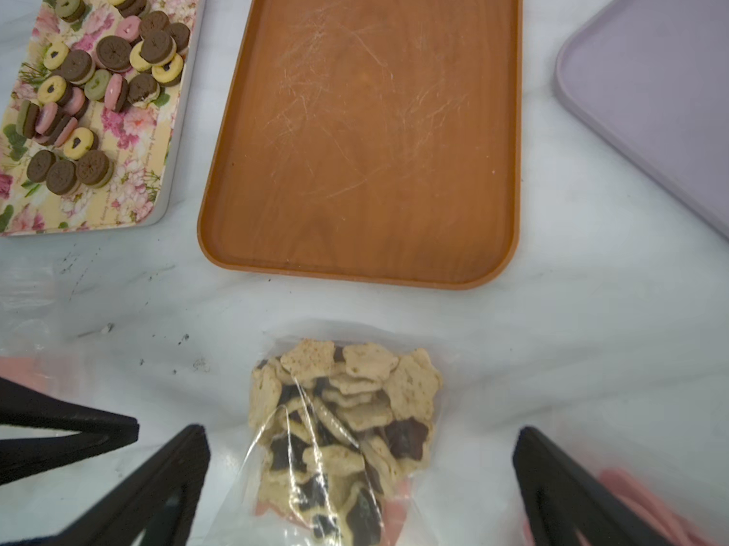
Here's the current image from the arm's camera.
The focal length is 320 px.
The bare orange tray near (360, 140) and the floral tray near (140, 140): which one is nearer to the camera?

The bare orange tray

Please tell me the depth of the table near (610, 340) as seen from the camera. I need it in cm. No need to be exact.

18 centimeters

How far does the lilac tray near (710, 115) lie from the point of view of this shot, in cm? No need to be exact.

19 centimeters

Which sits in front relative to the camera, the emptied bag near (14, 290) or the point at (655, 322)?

The point at (655, 322)

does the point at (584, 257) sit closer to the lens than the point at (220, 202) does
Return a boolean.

True

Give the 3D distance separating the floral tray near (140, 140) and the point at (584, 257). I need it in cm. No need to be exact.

36 centimeters

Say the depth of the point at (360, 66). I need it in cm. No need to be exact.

25 centimeters

